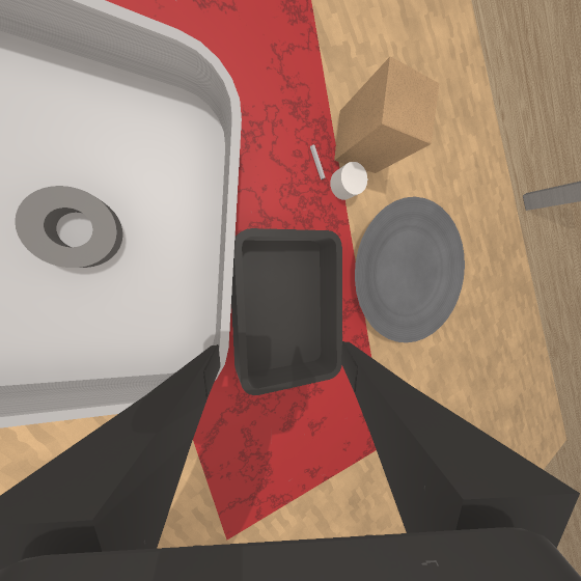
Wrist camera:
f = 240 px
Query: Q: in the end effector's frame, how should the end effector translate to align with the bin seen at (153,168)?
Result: Left: 12.1 cm, then up: 13.1 cm
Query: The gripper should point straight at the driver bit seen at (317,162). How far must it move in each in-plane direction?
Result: Right: 4.7 cm, then up: 15.1 cm
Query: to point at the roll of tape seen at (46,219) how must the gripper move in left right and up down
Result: Left: 18.8 cm, then up: 8.3 cm
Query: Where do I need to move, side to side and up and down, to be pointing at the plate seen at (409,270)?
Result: Right: 19.2 cm, then up: 1.3 cm
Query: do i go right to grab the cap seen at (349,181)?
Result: Yes
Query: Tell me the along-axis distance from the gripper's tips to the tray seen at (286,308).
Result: Approximately 14.1 cm
